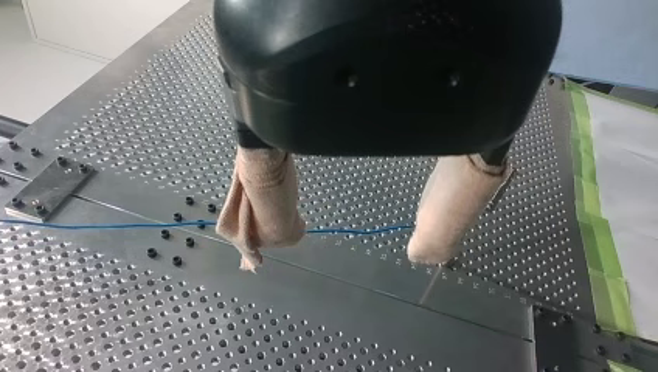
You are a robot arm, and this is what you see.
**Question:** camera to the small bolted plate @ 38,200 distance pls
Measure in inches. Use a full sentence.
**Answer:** The camera is separated from the small bolted plate @ 38,200 by 21.8 inches.

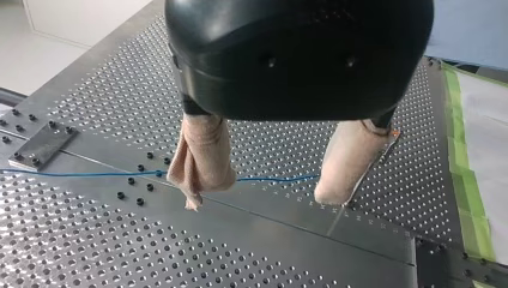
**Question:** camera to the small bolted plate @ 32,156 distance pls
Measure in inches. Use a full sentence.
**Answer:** The camera is separated from the small bolted plate @ 32,156 by 21.8 inches.

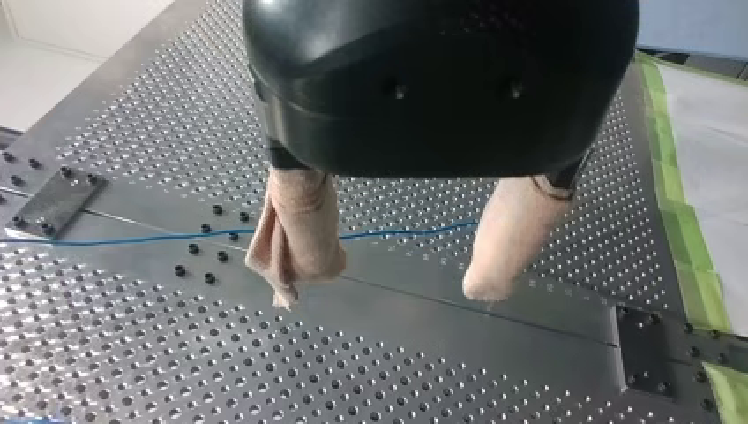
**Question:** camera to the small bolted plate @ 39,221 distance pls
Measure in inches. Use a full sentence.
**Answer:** The camera is separated from the small bolted plate @ 39,221 by 21.2 inches.

